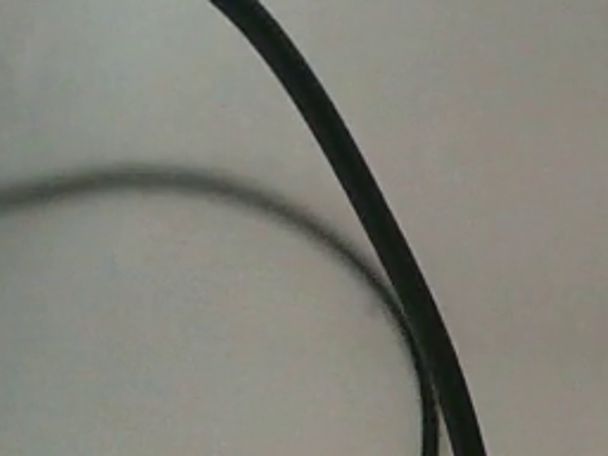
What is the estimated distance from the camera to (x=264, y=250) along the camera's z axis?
17.9 cm

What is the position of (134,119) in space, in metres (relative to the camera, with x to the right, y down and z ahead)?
(-0.032, -0.021, 0.190)

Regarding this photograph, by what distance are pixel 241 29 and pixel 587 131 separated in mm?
70

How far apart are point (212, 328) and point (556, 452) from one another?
6.7 cm

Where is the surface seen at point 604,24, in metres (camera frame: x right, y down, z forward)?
(0.055, -0.037, 0.166)

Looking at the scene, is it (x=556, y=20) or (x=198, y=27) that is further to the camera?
(x=198, y=27)

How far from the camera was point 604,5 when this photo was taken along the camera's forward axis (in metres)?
0.166

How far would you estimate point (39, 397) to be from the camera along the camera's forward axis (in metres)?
0.186

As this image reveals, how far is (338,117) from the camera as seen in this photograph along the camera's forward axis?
0.179 m

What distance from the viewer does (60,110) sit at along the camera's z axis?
19.2 cm

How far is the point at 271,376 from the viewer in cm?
17.5

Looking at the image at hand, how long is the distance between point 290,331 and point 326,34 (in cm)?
5.7

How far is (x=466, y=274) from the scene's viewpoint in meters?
0.167

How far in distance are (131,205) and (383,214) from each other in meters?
0.049

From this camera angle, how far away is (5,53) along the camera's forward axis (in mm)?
197

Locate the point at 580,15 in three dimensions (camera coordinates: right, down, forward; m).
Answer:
(0.051, -0.039, 0.168)

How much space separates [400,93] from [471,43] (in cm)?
1.6

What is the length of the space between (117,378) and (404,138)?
0.229 ft

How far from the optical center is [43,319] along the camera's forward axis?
0.188 metres
